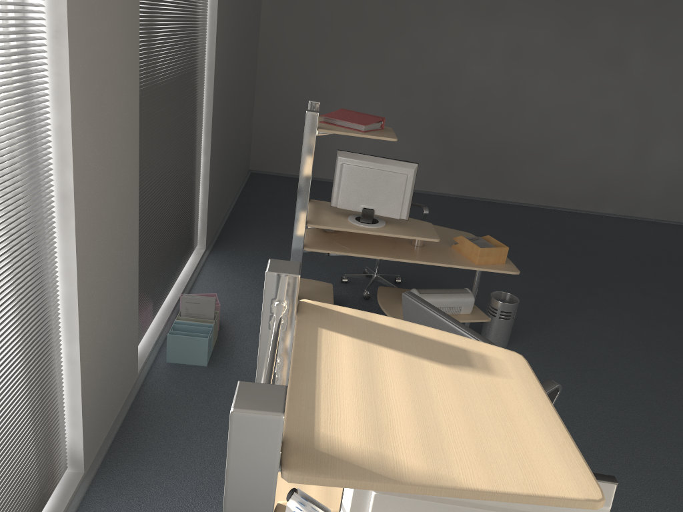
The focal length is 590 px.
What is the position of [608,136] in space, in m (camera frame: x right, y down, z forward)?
(3.64, -1.63, 8.06)

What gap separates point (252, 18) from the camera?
261 inches

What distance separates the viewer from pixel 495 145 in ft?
26.5

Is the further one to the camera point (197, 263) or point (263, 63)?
point (263, 63)

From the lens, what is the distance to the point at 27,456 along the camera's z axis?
217 centimetres

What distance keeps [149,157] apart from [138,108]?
56cm

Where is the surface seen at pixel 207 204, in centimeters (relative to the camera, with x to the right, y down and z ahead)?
(-116, -45, 509)

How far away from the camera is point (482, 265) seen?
150 inches

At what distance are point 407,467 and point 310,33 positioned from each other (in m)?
7.36

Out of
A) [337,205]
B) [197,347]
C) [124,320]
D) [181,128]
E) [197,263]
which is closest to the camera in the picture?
[124,320]

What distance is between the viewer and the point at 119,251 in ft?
9.12

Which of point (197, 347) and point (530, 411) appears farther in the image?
point (197, 347)

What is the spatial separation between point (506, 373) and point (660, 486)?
263 cm

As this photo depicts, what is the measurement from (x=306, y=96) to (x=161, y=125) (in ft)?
14.7

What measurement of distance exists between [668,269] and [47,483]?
6432mm

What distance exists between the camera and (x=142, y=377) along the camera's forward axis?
341 centimetres

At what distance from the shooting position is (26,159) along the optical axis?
6.24 ft

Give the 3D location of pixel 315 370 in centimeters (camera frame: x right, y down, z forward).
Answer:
(-5, 21, 106)

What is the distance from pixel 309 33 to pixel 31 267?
621 centimetres

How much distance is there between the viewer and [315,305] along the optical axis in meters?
1.31

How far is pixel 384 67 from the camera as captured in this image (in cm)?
767

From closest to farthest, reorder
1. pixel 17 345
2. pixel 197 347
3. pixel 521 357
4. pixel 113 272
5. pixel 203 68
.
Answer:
1. pixel 521 357
2. pixel 17 345
3. pixel 113 272
4. pixel 197 347
5. pixel 203 68
